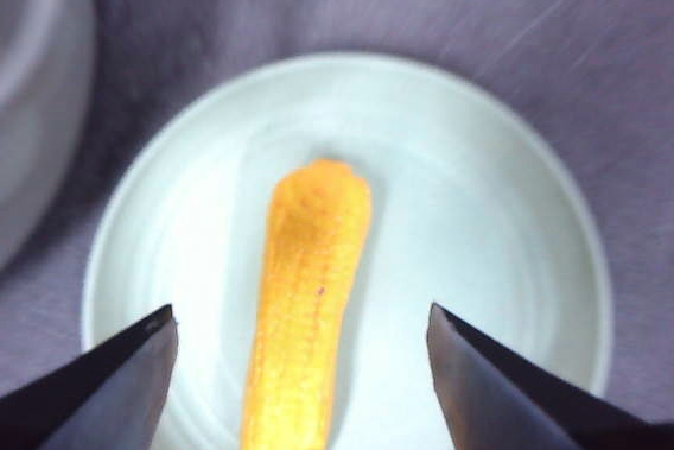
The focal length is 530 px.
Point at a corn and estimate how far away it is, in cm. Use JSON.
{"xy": [306, 311], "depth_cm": 19.2}
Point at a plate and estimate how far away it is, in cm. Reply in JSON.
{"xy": [484, 194], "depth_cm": 22.9}
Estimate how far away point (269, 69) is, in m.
0.211
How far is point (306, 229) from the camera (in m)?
0.193
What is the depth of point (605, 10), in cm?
24.4
